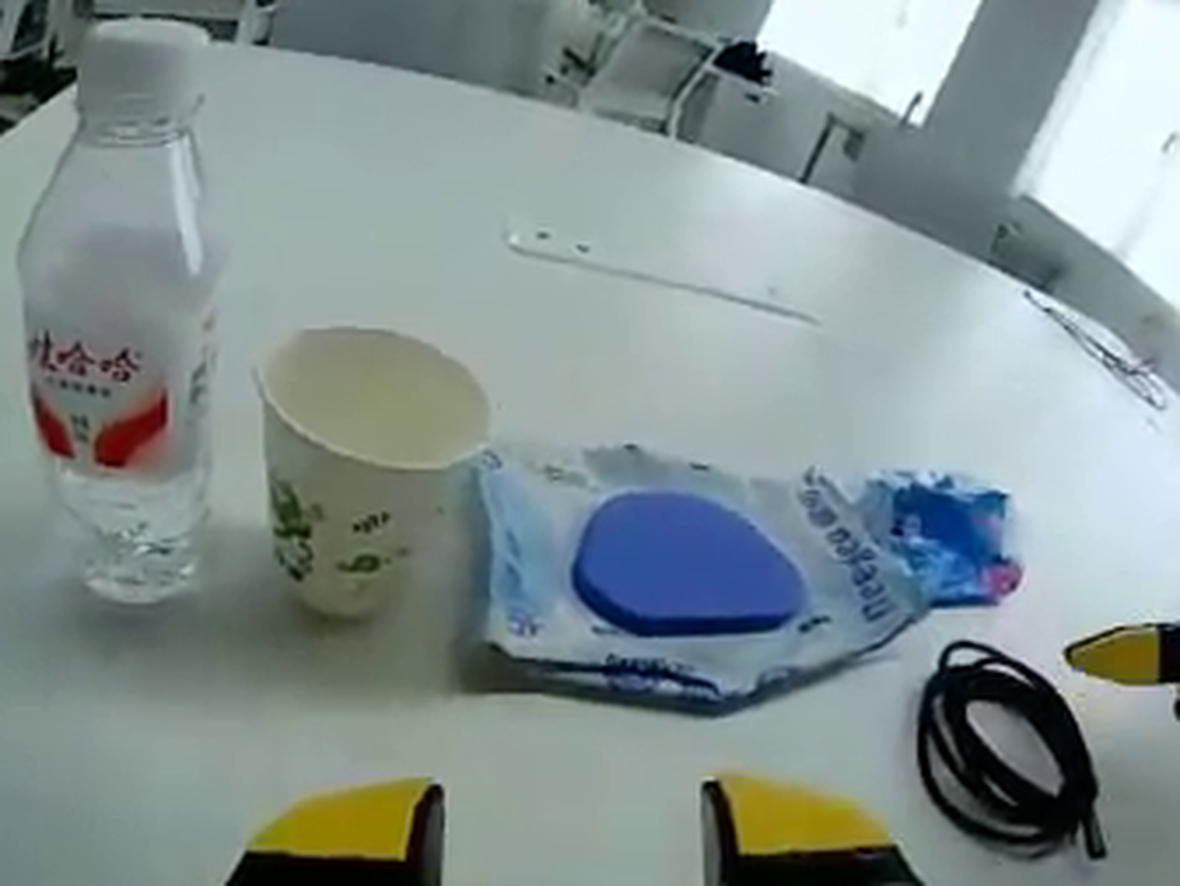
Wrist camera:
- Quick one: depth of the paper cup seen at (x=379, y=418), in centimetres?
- 23.5 cm
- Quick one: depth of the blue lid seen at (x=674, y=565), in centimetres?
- 30.1 cm
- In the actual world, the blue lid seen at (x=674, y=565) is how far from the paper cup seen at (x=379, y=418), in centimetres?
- 13.5 cm
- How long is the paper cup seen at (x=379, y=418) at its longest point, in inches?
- 3.6 in
